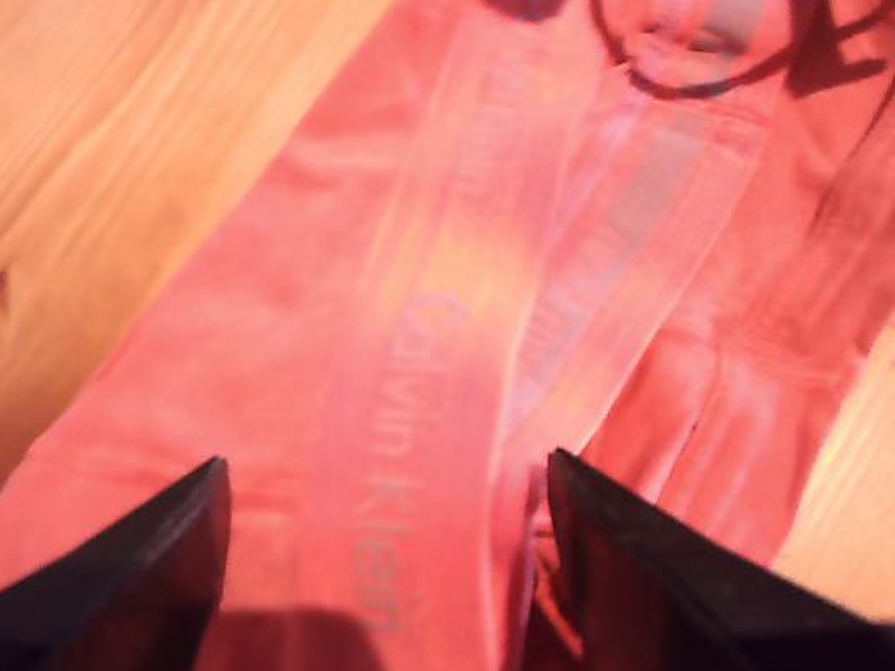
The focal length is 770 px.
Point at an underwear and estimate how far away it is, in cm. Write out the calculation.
Location: (479, 272)
Opposite edges: (275, 161), (774, 551)
Span in pixels = √((774 - 275)² + (551 - 161)²) = 633 px
Actual span ≈ 15.4 cm
Depth = focal length × actual span / span in pixels = 770 × 15.4 / 633 = 18.7 cm
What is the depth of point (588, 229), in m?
0.20
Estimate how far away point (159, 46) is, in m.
0.22
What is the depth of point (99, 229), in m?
0.21
